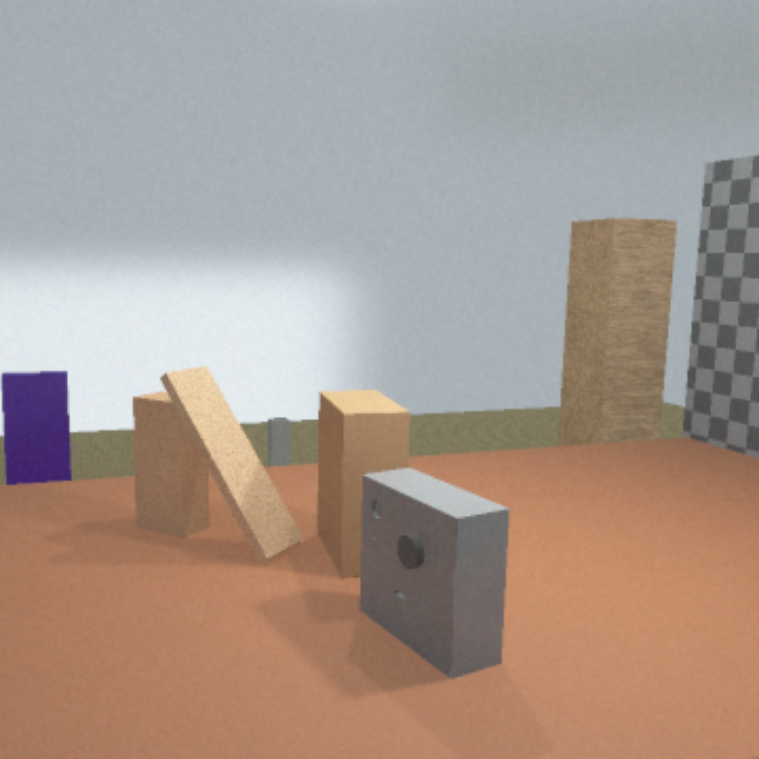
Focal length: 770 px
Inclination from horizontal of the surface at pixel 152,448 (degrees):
90°
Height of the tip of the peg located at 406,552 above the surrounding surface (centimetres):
0.8 cm
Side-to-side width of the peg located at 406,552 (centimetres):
3.0 cm
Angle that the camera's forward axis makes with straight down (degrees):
81°
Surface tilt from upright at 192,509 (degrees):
0°
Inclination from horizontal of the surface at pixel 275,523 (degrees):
53°
